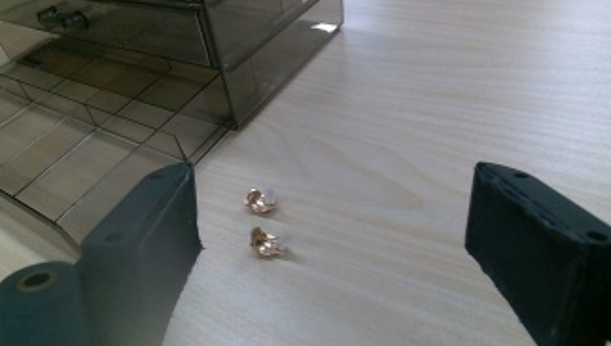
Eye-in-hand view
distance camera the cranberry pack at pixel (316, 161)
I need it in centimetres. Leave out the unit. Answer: no cranberry pack visible
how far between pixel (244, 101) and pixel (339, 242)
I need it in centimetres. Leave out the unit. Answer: 9.8
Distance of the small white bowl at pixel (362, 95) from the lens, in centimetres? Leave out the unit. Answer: not in view
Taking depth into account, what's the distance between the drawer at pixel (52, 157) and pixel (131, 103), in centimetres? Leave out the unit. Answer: 5.7
